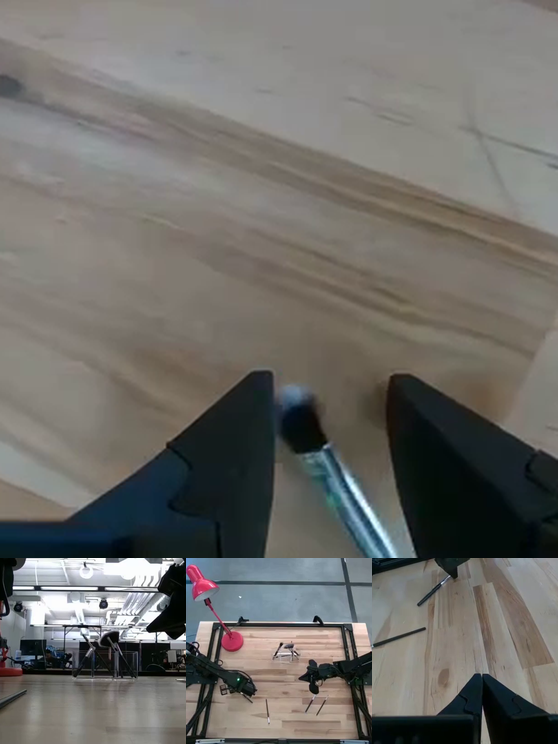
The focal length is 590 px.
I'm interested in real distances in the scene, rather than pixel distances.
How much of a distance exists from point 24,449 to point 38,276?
4.1 cm

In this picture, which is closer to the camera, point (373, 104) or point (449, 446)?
point (449, 446)

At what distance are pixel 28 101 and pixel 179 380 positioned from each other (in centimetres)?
6.1

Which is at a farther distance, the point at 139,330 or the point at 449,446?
the point at 139,330

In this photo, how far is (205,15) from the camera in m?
0.104

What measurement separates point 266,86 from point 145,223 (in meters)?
0.034

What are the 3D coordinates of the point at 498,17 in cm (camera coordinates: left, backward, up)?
(-3.6, -9.6, 4.2)

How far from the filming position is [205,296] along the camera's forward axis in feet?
0.379

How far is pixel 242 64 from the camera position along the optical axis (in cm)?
10.5

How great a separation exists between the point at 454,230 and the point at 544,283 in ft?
0.061

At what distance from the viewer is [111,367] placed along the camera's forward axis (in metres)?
0.122

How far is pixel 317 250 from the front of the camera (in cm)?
11.0

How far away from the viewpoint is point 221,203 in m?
0.111

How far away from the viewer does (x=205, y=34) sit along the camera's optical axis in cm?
10.4

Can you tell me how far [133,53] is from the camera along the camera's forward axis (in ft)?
0.352

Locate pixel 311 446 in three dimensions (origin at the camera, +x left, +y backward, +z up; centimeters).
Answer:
(-0.6, -11.6, -3.3)

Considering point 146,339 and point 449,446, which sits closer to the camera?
point 449,446

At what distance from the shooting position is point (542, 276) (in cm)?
10.4

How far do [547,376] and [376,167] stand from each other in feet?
0.165

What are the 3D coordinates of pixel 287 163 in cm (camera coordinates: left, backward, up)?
(-0.1, -10.7, 2.1)

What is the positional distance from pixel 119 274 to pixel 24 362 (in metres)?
0.030
